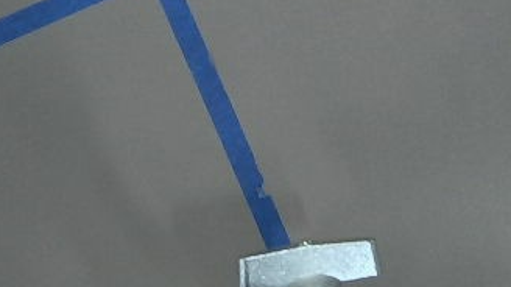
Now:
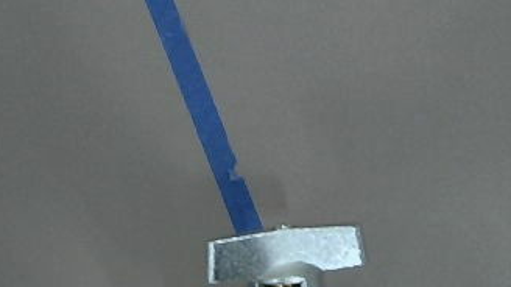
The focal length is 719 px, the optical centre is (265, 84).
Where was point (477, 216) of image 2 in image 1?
[483, 222]
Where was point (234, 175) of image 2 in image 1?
[262, 193]
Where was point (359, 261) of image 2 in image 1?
[374, 272]
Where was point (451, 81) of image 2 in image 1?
[455, 101]
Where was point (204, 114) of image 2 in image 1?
[233, 139]
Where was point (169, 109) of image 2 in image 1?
[201, 136]
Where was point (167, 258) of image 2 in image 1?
[204, 269]
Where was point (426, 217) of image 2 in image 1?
[436, 225]
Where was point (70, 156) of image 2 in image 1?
[114, 181]
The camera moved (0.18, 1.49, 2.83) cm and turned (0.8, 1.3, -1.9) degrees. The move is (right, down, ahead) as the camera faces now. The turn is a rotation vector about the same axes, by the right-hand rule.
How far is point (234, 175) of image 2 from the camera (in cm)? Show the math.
Match in image 1: (262, 193)
Lens distortion: small
Corrected for the turn = (262, 193) rotated by (-0.8, -1.3, 1.9) degrees = (242, 203)
Disparity in y = 203 − 175 = 28 px
Pixels from centre = 203 − 84 = 119 px
Depth = (focal length × move down − pixels from centre × move ahead) / disparity = (719 × 1.49 − 119 × 2.83) / 28 = (1071.31 − 336.77) / 28 = 734.54 / 28 = 26.2 cm
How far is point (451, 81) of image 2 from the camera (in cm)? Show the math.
Match in image 1: (455, 101)
Lens distortion: small
Corrected for the turn = (455, 101) rotated by (-0.8, -1.3, 1.9) degrees = (437, 117)
Disparity in y = 117 − 81 = 36 px
Pixels from centre = 117 − 84 = 33 px
Depth = (focal length × move down − pixels from centre × move ahead) / disparity = (719 × 1.49 − 33 × 2.83) / 36 = (1071.31 − 93.39) / 36 = 977.92 / 36 = 27.2 cm
